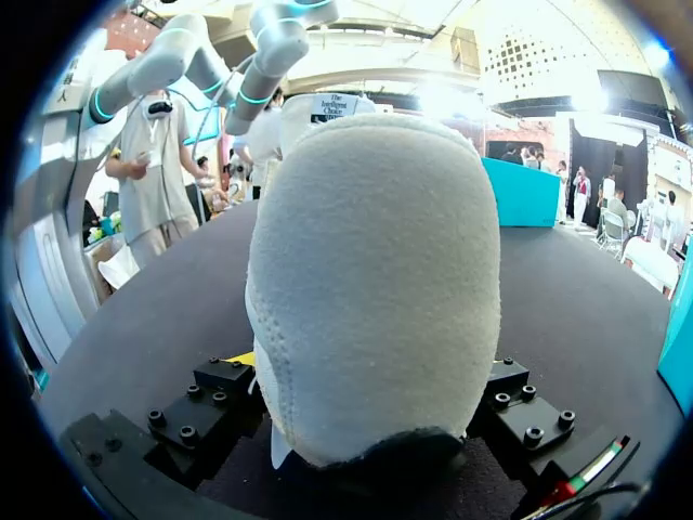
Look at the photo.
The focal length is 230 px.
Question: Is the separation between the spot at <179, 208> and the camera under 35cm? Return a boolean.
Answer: false

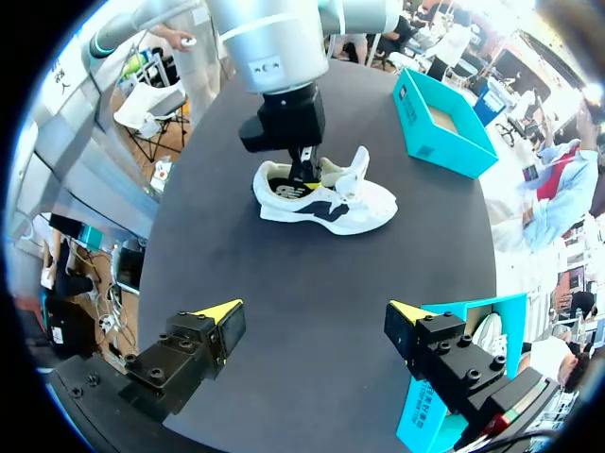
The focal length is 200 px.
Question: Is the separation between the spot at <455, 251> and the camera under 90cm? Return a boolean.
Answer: true

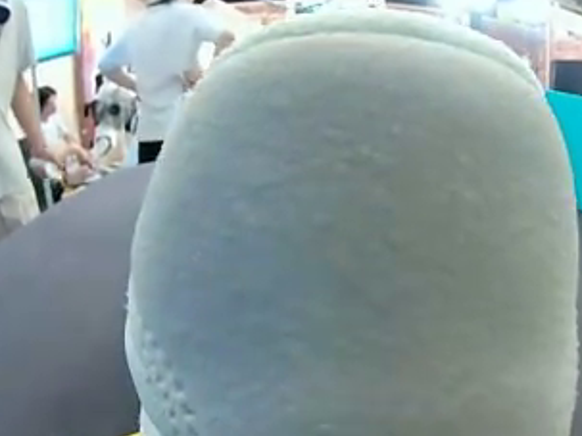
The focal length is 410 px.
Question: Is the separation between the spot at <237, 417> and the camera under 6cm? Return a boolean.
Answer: true

